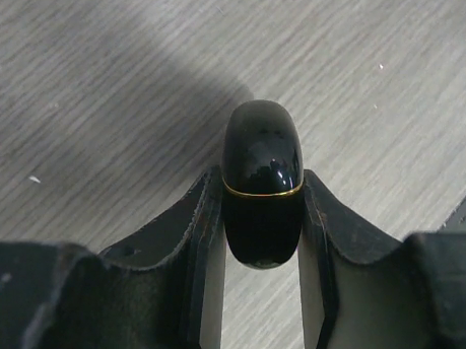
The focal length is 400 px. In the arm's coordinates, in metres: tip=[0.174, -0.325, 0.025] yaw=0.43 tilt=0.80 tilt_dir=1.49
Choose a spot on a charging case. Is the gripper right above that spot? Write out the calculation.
Charging case: at (262, 171)
Where the gripper would land: (248, 166)
Offset right in the picture ≈ -0.017 m (measured parallel to the ground, though from here the point appears right of the landing spot)
Offset up in the picture ≈ 0.015 m
Picture right, in the arm's axes = (cos(yaw), sin(yaw)) = (cos(0.43), sin(0.43)) = (0.909, 0.417)
Picture up, in the arm's axes = (-sin(yaw), cos(yaw)) = (-0.417, 0.909)
Move = offset right × picture right + offset up × picture up = -0.017 × (0.909, 0.417) + 0.015 × (-0.417, 0.909) = (-0.022, 0.007) m
Target = tip + move = (0.174, -0.325) + (-0.022, 0.007) = (0.152, -0.318) m
Distance to move = √((-0.022)² + 0.007²) = 0.023 m
Lined up (within 0.02 m)? 0.023 ≥ 0.02, so no
